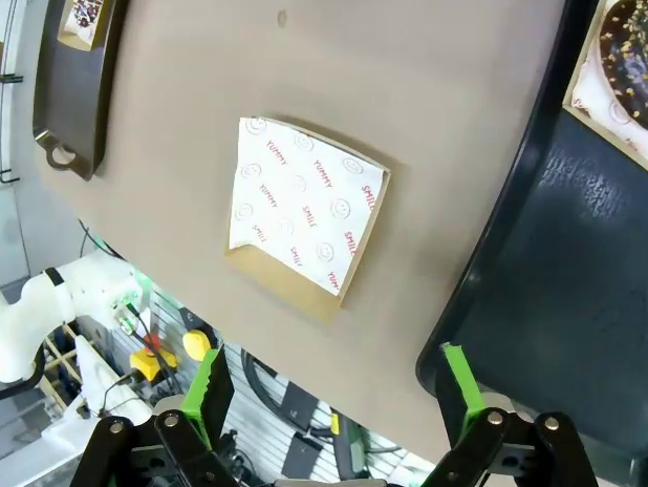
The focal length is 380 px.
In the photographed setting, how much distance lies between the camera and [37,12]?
2068mm

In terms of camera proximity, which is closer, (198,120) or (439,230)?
(439,230)

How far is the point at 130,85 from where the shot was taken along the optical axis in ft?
1.364

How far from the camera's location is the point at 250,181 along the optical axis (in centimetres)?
33.0

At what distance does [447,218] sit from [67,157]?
0.590m

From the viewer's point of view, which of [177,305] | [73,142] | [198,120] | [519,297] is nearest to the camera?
[519,297]

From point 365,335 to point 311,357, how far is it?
0.242 feet

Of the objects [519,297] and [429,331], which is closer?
[519,297]

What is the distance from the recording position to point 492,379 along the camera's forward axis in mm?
288

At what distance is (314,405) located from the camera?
0.598m

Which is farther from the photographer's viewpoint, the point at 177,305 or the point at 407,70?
the point at 177,305

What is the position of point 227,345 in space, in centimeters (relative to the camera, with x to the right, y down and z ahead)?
(-18.1, 19.0, 67.6)

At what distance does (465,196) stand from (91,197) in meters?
0.543

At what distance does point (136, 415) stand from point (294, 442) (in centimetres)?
46.6

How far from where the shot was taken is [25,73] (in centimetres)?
231.6

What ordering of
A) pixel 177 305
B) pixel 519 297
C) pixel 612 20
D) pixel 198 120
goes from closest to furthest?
1. pixel 612 20
2. pixel 519 297
3. pixel 198 120
4. pixel 177 305

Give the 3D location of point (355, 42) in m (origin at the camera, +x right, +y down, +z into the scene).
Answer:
(0.025, -0.161, 0.275)

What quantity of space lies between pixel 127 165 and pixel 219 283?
212 mm

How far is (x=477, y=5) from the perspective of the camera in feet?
0.730

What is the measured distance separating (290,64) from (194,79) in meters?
0.123

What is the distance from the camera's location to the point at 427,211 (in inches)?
11.27

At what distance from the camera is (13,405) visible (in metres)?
2.101

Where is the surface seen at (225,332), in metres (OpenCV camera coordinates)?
(-0.119, 0.107, 0.442)
